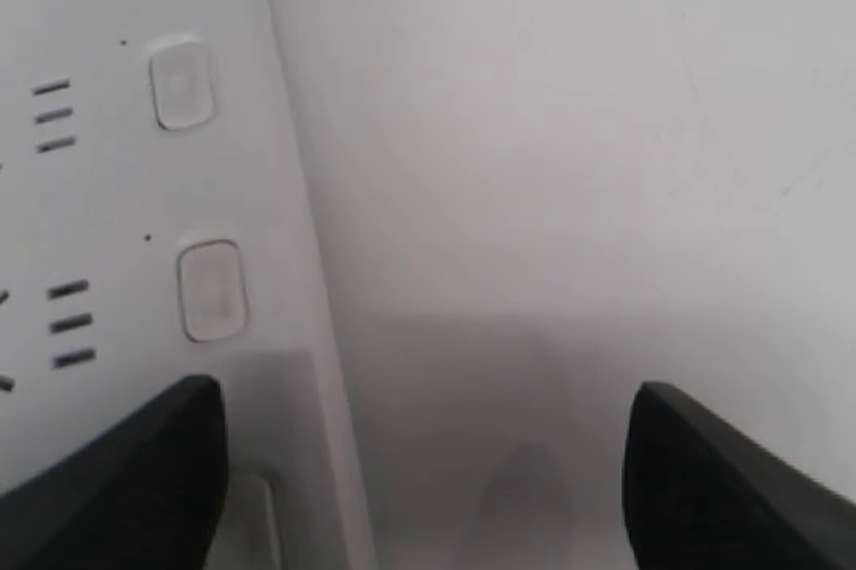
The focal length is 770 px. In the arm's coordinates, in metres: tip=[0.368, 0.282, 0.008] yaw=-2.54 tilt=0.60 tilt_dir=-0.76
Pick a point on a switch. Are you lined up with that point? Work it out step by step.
Switch: at (246, 537)
Where the gripper would land, going straight down: (438, 471)
Gap right in the picture ≈ -0.027 m
Gap up in the picture ≈ -0.009 m
Picture right, in the arm's axes = (cos(yaw), sin(yaw)) = (cos(-2.54), sin(-2.54)) = (-0.824, -0.566)
Picture up, in the arm's axes = (-sin(yaw), cos(yaw)) = (0.566, -0.824)
Move = gap right × picture right + gap up × picture up = -0.027 × (-0.824, -0.566) + (-0.009) × (0.566, -0.824) = (0.017, 0.023) m
Target = tip + move = (0.368, 0.282) + (0.017, 0.023) = (0.385, 0.305) m
Distance to move = √(0.017² + 0.023²) = 0.029 m
Lined up (within 0.02 m)? 0.029 ≥ 0.02, so no
